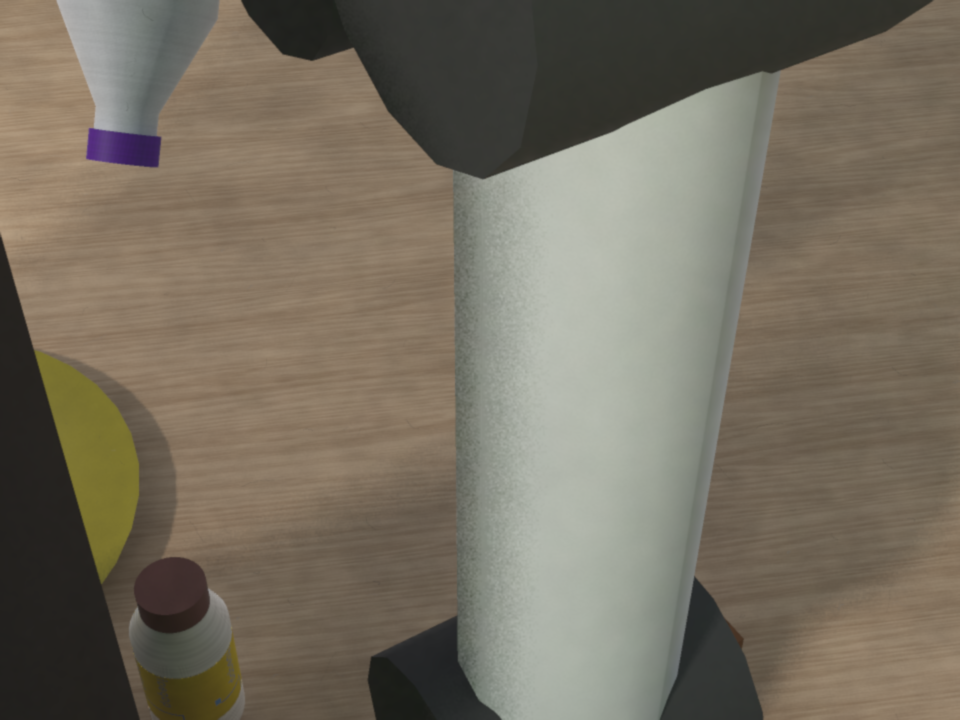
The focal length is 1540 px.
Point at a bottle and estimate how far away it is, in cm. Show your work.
Pixel: (184, 645)
Endpoints: (133, 652), (232, 632)
Apparent size = sqrt((232 - 133)^2 + (652 - 632)^2) = 101 px
True size: about 4.2 cm
Depth = focal length * true size / apparent size = 1540 * 4.2 / 101 = 64.0 cm
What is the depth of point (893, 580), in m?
0.757
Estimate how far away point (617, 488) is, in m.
0.405
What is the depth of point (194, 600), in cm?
63.9
